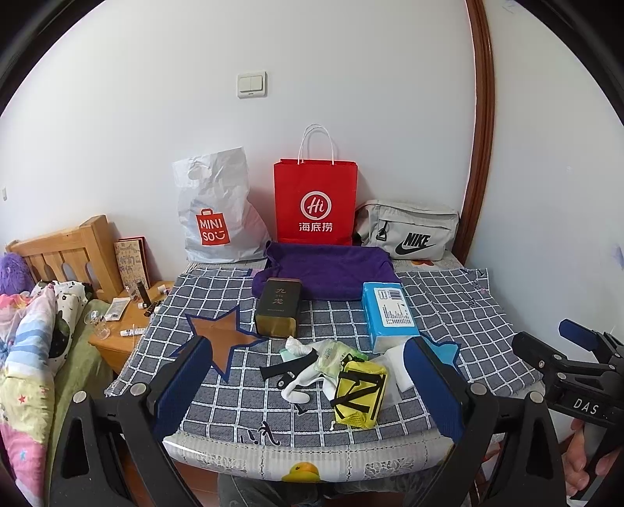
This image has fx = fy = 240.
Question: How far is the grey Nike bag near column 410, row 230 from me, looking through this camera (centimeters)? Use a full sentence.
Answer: The z-distance from the camera to the grey Nike bag near column 410, row 230 is 68.4cm.

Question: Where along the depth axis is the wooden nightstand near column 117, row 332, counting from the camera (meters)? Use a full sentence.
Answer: Measured from the camera, the wooden nightstand near column 117, row 332 is 0.623m away.

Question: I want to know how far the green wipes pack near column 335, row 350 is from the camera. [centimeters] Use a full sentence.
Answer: Looking through the camera, the green wipes pack near column 335, row 350 is about 36.9cm away.

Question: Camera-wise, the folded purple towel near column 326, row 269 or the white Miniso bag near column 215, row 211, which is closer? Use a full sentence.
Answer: Checking the folded purple towel near column 326, row 269 against the white Miniso bag near column 215, row 211, the one with less depth is the white Miniso bag.

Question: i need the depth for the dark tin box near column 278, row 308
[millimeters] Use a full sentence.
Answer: Looking through the camera, the dark tin box near column 278, row 308 is about 443mm away.

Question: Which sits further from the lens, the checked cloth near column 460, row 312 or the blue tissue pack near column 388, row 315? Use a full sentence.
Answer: Of the two, the blue tissue pack near column 388, row 315 and the checked cloth near column 460, row 312, the farther is the checked cloth.

